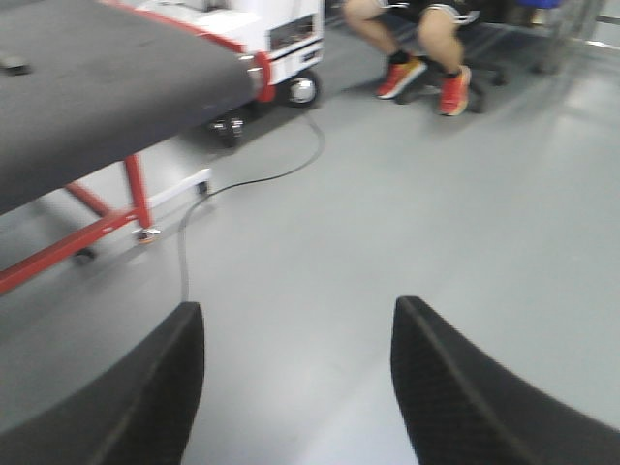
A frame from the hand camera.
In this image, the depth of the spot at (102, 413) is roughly 0.07m.
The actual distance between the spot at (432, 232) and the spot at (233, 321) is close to 0.76m.
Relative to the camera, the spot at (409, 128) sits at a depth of 2.28m.
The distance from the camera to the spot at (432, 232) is 1.69m.
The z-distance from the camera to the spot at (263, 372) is 1.25m.
